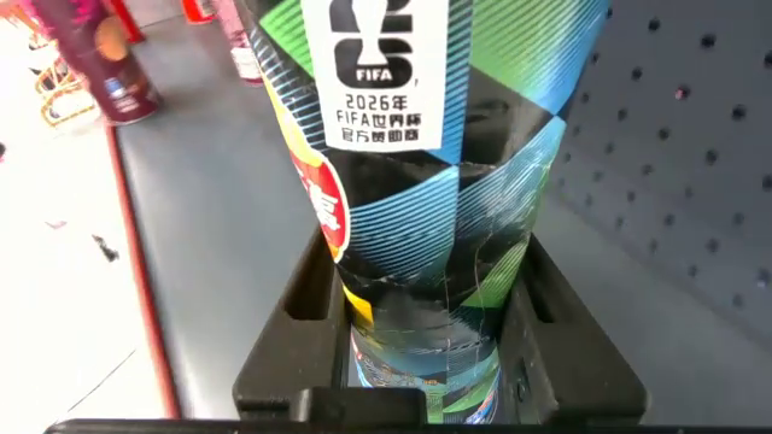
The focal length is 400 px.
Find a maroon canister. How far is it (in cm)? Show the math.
Pixel: (79, 23)
Edge pixels: (73, 68), (123, 32)
Span in the image = sqrt((123 - 73)**2 + (68 - 32)**2) = 62 px
Actual span ~ 6.2 cm
Distance from the camera = focal length * actual span / span in the image = 400 * 6.2 / 62 = 40.0 cm
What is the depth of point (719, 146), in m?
0.196
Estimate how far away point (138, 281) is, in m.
0.301
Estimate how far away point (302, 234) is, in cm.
31.4
